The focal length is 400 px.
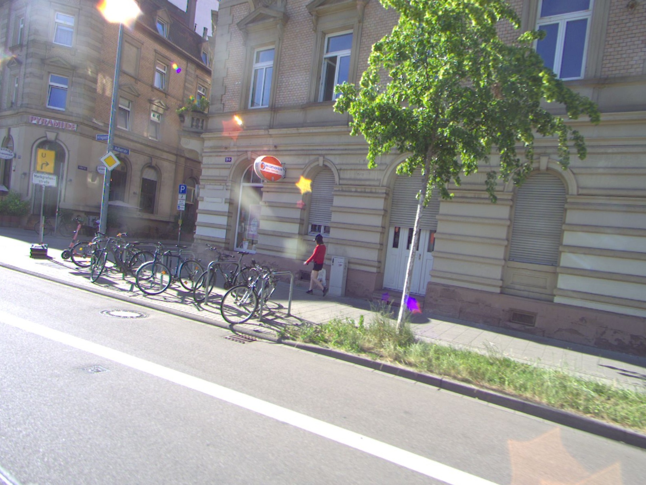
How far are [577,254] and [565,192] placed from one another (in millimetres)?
1399

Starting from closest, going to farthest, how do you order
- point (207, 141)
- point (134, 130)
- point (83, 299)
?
point (83, 299), point (207, 141), point (134, 130)

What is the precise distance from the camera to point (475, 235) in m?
9.25

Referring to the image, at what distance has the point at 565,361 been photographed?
6507 mm

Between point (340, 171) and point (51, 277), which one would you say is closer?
point (51, 277)

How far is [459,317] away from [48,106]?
2542 cm

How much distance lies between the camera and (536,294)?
8606 millimetres

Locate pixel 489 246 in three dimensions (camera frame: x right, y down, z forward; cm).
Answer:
(387, 9, 905)

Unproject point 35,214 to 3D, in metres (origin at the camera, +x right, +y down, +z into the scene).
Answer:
(-16.74, -1.58, 24.14)

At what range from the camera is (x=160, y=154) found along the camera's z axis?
2917 cm

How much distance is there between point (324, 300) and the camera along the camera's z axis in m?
9.91

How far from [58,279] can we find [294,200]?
6276 millimetres

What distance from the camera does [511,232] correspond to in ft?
29.4

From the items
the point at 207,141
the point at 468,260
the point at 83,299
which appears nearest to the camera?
the point at 83,299

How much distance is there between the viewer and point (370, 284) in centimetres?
1058

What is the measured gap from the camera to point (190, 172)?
3198cm

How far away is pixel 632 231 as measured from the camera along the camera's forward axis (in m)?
7.52

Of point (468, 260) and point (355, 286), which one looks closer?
point (468, 260)

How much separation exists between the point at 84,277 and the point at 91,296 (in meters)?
1.87

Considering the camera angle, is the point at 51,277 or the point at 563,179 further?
the point at 51,277

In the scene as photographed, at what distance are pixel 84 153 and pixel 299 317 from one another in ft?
72.5

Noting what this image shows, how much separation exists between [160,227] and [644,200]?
28892 mm

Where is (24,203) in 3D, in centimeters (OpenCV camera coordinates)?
(-1632, -201, 2270)
